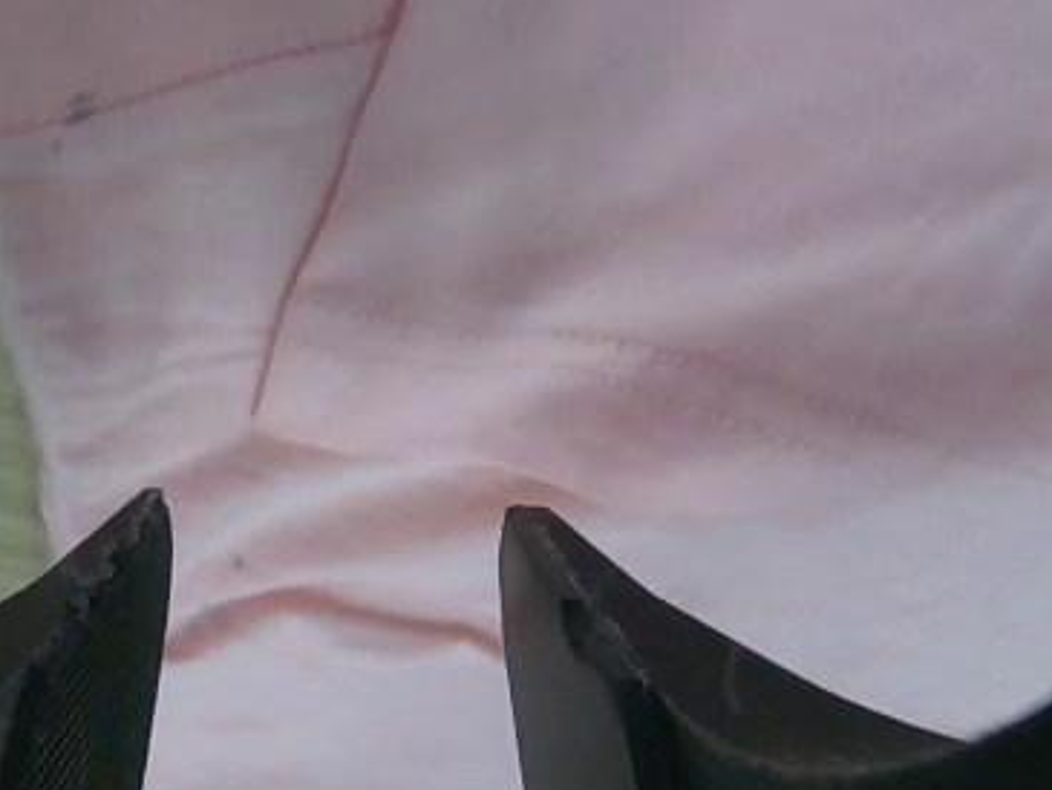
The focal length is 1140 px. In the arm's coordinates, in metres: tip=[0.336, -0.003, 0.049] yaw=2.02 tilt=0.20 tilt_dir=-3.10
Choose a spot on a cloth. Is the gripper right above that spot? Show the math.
Cloth: at (701, 116)
Where the gripper would land: (325, 339)
Gap right in the image ≈ 0.051 m
Gap up in the image ≈ 0.040 m
Image right, in the arm's axes = (cos(yaw), sin(yaw)) = (cos(2.02), sin(2.02)) = (-0.434, 0.901)
Image up, in the arm's axes = (-sin(yaw), cos(yaw)) = (-0.901, -0.434)
Move = gap right × image right + gap up × image up = 0.051 × (-0.434, 0.901) + 0.040 × (-0.901, -0.434) = (-0.058, 0.029) m
Target = tip + move = (0.336, -0.003) + (-0.058, 0.029) = (0.278, 0.026) m
Distance to move = √((-0.058)² + 0.029²) = 0.065 m
Lined up (within 0.02 m)? 0.065 ≥ 0.02, so no
